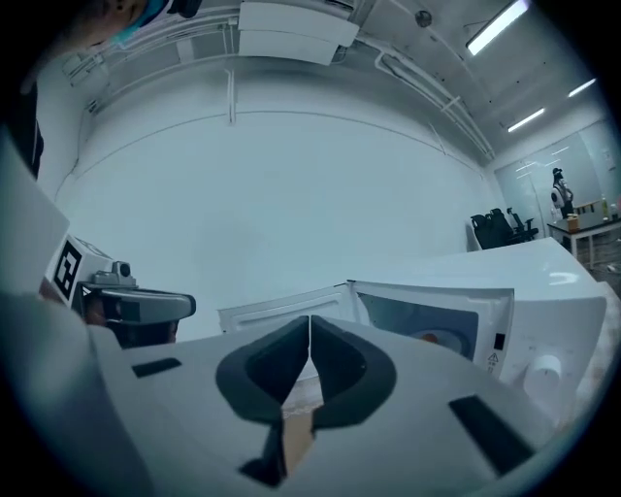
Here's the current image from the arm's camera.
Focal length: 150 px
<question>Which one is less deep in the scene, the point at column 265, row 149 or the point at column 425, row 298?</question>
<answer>point at column 425, row 298</answer>
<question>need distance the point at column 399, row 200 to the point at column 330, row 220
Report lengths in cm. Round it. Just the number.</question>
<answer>62</answer>
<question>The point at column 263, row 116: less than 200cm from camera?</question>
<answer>yes</answer>
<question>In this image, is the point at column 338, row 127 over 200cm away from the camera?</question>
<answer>no</answer>
